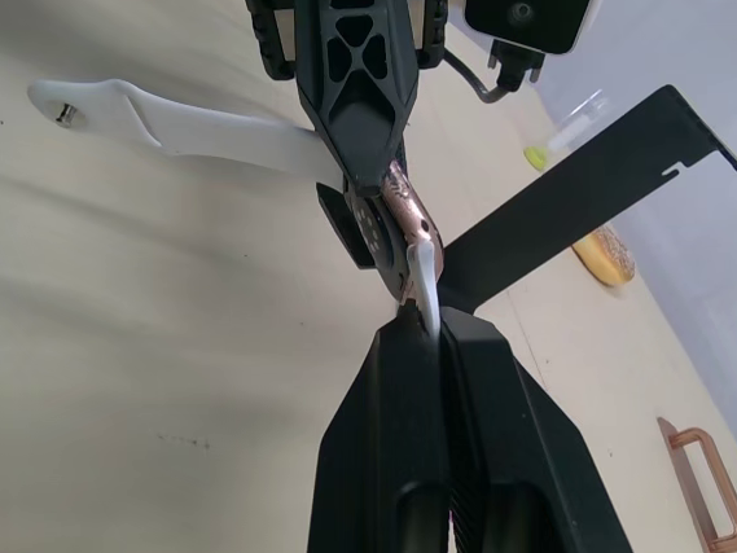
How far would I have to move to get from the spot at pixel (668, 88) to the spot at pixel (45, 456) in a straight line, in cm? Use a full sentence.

The spot at pixel (45, 456) lies at a distance from the spot at pixel (668, 88) of about 26.6 cm.

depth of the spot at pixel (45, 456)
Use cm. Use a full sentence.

The spot at pixel (45, 456) has a depth from the camera of 14.0 cm.

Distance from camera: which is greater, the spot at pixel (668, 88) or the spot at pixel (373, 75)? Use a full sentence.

Checking the spot at pixel (668, 88) against the spot at pixel (373, 75), the farther from the camera turns out to be the spot at pixel (668, 88).

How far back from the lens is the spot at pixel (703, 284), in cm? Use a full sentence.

The picture puts the spot at pixel (703, 284) at a depth of 79.3 cm.

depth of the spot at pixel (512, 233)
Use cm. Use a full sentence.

Along the camera's viewing axis, the spot at pixel (512, 233) is 28.8 cm out.

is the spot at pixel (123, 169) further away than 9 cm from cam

yep

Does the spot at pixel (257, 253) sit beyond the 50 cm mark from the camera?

nope

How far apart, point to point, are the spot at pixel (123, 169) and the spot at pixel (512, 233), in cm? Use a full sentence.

A string stretched from the spot at pixel (123, 169) to the spot at pixel (512, 233) would measure 19.7 cm.

